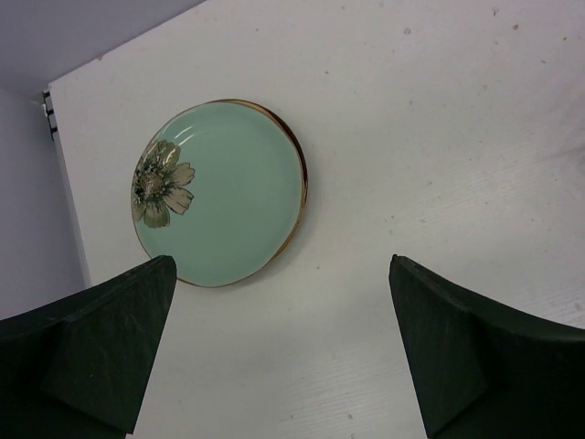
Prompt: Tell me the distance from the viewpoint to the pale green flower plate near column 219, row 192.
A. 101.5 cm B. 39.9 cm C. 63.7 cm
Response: B

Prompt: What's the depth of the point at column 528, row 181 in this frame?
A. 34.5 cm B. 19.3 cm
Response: A

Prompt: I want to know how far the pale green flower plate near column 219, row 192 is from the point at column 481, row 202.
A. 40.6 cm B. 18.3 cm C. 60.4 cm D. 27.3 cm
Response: D

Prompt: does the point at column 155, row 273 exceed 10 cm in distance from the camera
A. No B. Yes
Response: B

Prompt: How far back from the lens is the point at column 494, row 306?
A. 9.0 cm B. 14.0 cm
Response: A

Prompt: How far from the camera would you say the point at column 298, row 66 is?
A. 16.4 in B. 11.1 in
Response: A

